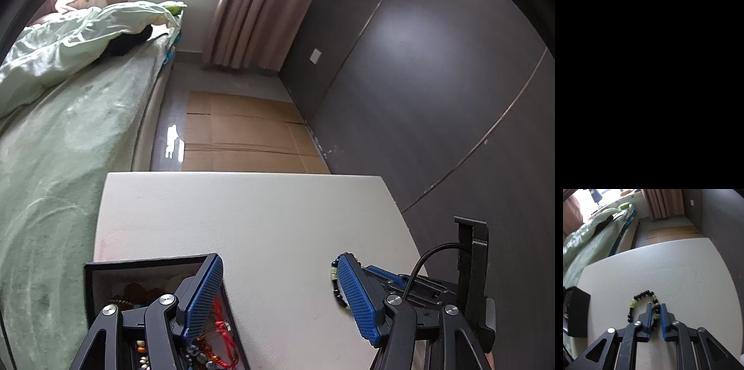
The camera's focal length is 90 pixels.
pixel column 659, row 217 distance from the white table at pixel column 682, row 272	1430 mm
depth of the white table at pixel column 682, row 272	140 mm
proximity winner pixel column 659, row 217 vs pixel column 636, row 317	pixel column 636, row 317
